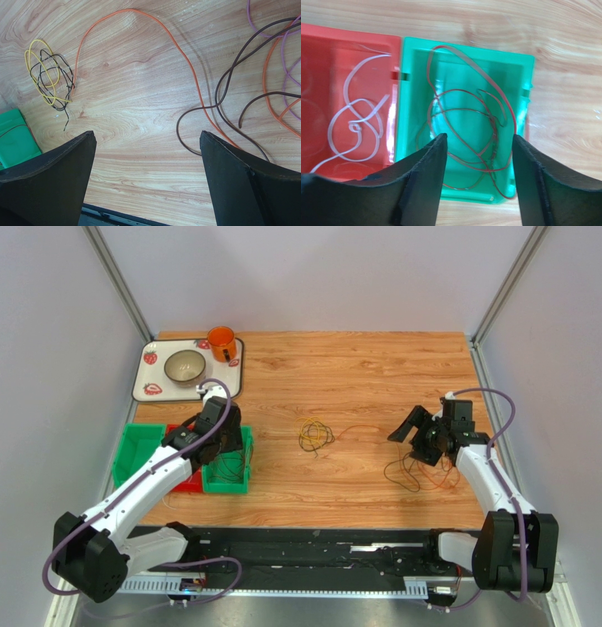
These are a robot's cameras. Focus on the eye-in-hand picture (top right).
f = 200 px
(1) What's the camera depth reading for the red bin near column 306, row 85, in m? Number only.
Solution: 0.224
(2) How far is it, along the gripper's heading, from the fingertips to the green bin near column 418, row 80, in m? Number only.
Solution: 0.079
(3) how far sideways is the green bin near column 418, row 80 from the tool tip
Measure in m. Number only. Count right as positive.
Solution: -0.064
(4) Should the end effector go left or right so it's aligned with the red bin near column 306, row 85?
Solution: left
